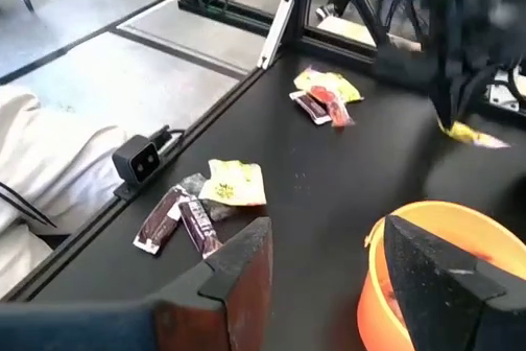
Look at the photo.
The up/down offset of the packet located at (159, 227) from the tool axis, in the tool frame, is 12.8 centimetres down.
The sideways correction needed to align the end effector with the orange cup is 13.4 centimetres to the right.
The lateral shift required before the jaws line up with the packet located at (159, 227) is 16.1 centimetres to the left.
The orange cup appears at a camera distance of 31.6 centimetres.
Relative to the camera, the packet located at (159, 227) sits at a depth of 37.8 centimetres.
